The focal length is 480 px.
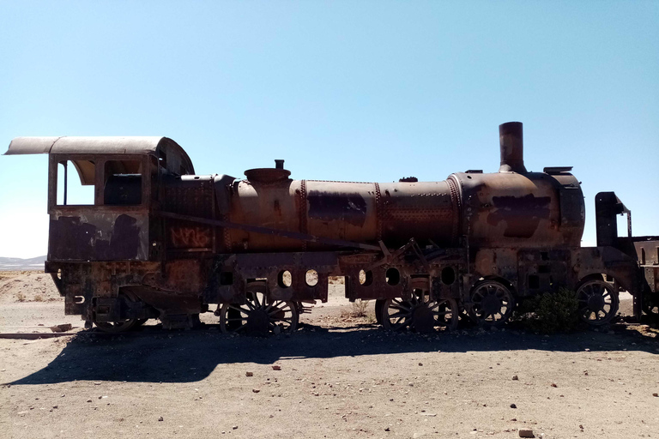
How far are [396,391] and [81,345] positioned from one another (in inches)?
249

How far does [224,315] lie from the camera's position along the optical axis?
9875mm

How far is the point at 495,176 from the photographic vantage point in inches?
416

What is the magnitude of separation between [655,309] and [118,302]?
12.2m

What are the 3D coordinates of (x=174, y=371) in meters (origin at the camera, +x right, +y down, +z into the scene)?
(-2.39, 2.35, 7.45)

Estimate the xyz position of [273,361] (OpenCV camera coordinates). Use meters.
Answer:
(-0.93, 2.34, 7.96)

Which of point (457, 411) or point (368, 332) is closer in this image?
point (457, 411)

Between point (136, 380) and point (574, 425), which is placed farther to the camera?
point (136, 380)

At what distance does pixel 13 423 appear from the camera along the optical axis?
5410 millimetres

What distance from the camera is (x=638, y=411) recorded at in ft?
18.2

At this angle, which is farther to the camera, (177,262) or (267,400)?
(177,262)

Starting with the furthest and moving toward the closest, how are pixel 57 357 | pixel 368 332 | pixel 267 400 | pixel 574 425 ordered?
pixel 368 332
pixel 57 357
pixel 267 400
pixel 574 425

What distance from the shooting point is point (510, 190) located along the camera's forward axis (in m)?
10.3

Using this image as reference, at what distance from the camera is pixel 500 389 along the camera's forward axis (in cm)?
632

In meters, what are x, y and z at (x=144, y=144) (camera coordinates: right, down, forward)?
(-3.51, -1.43, 9.18)

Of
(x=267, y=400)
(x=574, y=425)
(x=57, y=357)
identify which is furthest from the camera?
(x=57, y=357)

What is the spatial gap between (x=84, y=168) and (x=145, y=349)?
453cm

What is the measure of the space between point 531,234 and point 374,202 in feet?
11.2

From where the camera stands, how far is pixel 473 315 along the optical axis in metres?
10.1

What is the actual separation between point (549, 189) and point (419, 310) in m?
3.82

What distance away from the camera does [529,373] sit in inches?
280

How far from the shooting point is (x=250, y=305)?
32.5 ft

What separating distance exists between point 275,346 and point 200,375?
1896 millimetres
